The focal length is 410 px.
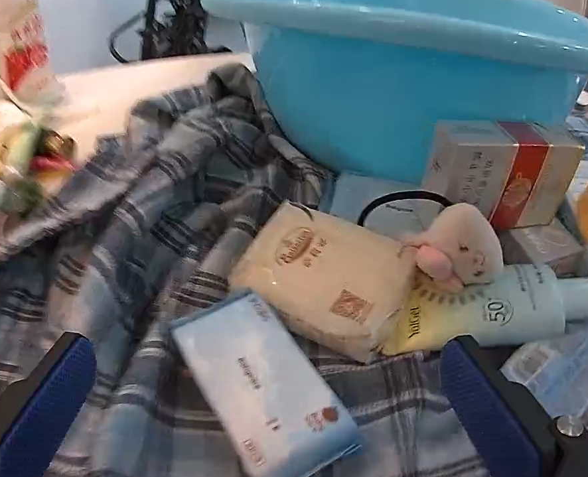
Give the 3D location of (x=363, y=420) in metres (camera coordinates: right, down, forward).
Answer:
(0.028, 0.072, 0.149)

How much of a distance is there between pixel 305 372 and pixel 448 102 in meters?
0.135

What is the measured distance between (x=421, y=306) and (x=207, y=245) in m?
0.108

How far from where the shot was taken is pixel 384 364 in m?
0.166

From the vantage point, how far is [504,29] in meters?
0.130

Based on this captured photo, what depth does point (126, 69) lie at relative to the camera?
0.447 meters

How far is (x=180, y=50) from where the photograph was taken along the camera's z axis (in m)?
1.605

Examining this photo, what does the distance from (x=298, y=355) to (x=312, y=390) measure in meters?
0.016

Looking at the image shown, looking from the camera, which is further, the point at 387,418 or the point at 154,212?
the point at 154,212

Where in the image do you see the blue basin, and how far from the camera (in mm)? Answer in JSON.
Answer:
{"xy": [400, 88], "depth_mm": 177}

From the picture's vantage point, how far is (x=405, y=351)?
17.1cm

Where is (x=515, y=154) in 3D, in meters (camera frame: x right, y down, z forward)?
(0.104, -0.037, 0.167)

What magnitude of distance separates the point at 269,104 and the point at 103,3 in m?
1.764

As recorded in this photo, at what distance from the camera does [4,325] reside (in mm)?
151

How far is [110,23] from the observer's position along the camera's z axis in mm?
1576

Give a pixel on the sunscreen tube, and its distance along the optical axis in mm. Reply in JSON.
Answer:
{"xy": [500, 307], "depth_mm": 169}

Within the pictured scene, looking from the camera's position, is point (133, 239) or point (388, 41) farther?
point (133, 239)

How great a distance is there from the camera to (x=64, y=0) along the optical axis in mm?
1119

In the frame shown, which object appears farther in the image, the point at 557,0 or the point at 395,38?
the point at 557,0
